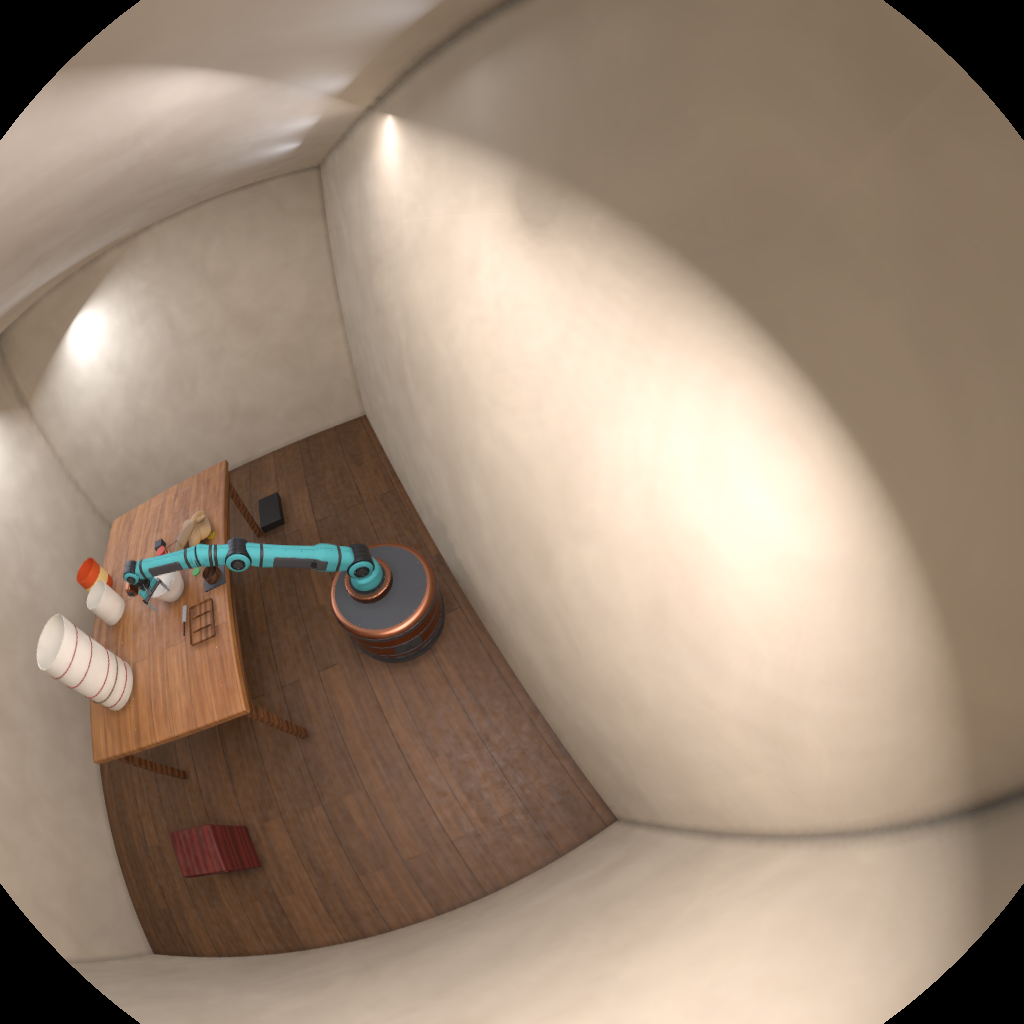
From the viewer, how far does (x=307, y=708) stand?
1.791 m

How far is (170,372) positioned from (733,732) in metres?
4.054

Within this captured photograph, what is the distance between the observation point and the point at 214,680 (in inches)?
46.30

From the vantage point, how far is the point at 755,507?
383 millimetres

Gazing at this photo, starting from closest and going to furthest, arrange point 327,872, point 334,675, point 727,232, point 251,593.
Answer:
point 727,232 → point 327,872 → point 334,675 → point 251,593

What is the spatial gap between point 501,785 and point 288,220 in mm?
4079

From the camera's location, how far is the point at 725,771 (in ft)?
1.899

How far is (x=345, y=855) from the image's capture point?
1.252m

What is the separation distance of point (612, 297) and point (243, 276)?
325.1cm

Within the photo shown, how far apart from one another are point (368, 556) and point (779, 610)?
1680mm

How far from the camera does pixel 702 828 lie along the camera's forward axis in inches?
28.64

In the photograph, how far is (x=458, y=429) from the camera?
3.986 ft

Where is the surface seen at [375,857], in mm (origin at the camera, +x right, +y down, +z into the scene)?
(-688, 1741, 1271)

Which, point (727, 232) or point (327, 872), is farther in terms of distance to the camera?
point (327, 872)

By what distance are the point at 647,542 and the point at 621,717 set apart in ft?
2.133

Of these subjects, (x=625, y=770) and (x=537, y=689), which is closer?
(x=625, y=770)

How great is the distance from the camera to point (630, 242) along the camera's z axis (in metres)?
0.371

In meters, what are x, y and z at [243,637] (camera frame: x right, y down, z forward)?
(-1.816, 0.849, 2.037)

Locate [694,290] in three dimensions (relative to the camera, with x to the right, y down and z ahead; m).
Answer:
(0.200, -0.242, 0.335)

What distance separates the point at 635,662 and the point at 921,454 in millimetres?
705

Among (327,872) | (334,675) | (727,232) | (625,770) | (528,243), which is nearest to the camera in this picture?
(727,232)

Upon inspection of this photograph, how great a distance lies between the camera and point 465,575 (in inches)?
82.09

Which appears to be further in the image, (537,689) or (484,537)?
(537,689)
